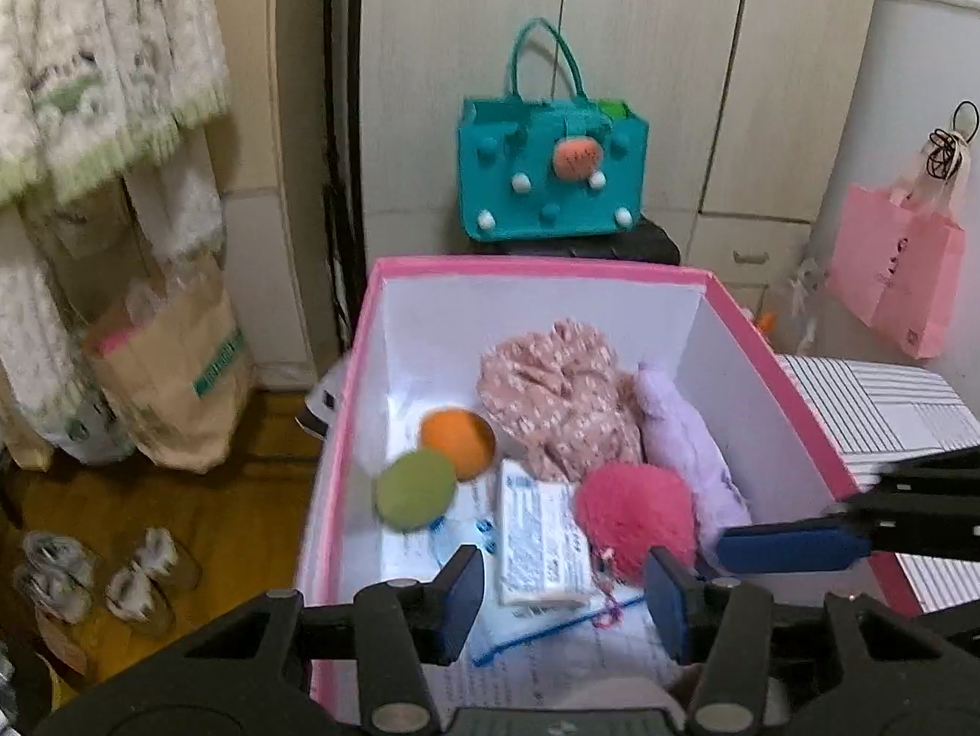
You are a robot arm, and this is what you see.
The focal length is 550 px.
Question: Which way in the image, up or down, should the robot move the fluffy pink pom to put it at the pink box at x=539, y=269?
Answer: Up

Question: Which way across the photo must the pink box at x=539, y=269 be dragged so that it reaches the pink paper bag at x=897, y=269? Answer right or left.
Answer: Right

Question: To end up at the pink paper bag at x=897, y=269, does the floral pink cloth at x=554, y=394 have to move farther from the camera or closer to it?
Answer: Farther

Question: Which is it in the photo: is the pink paper bag at x=897, y=269 up or down from the white tissue pack?
Answer: Up

Question: Look at the lilac plush. Is the pink paper bag at x=897, y=269 farther from the camera than that, or closer?
Answer: Farther

Question: Would a person carrying the brown paper bag at x=174, y=373 over to the lilac plush have to move it toward the right or the left side of the photo?
Answer: Right

